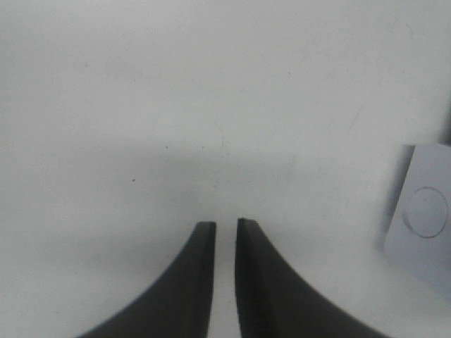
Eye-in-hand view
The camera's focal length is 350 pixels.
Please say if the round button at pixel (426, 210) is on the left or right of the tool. right
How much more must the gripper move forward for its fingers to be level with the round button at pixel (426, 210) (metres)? about 0.123 m
